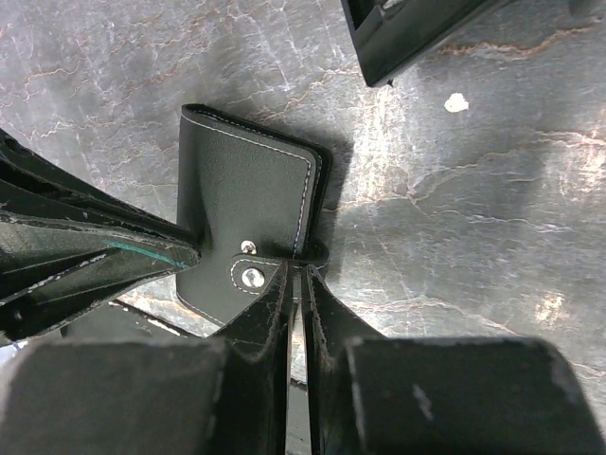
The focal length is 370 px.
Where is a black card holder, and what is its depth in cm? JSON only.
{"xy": [253, 180], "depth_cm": 15.3}
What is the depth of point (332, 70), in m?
0.140
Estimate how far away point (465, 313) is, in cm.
14.6
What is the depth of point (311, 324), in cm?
8.9
